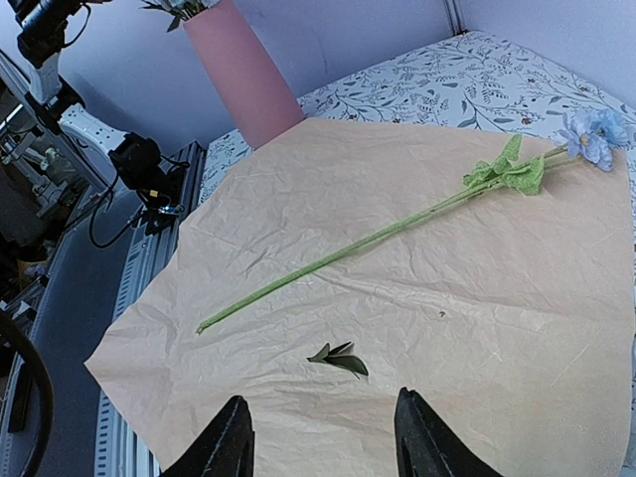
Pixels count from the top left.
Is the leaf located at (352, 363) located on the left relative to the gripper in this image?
no
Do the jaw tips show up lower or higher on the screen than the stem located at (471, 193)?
The jaw tips are lower in the image.
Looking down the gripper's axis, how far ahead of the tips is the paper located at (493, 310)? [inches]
Around 5.7 inches to go.
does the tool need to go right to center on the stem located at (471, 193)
yes
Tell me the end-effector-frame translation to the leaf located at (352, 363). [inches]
Shift 1.1 inches right, 5.1 inches down and 5.6 inches forward.
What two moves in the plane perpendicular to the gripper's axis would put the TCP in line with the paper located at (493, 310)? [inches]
It's 5.8 inches right and 3.2 inches down.
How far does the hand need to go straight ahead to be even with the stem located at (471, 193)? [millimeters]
About 263 millimeters, forward only.
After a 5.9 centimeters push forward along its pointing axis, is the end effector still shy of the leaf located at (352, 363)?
yes
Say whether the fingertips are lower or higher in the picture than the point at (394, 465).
The fingertips are higher in the picture.
